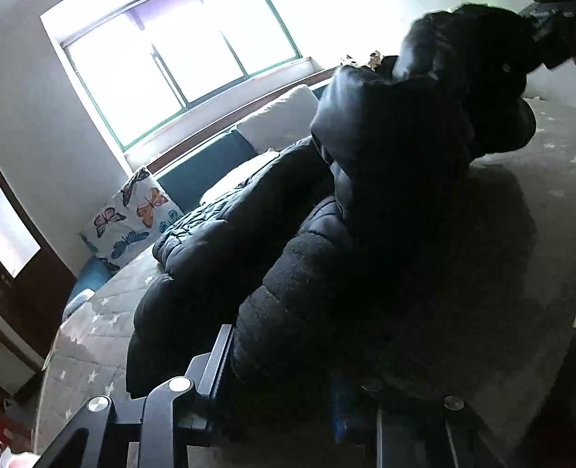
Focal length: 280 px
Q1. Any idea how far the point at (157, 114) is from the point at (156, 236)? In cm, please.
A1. 156.8 cm

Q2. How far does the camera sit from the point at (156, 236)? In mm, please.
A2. 1727 mm

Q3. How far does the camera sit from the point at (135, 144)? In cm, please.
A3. 242.6 cm

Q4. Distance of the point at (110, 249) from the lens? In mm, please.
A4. 1615 mm

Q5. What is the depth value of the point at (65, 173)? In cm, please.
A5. 156.0 cm

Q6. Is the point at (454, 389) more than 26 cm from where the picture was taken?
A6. No

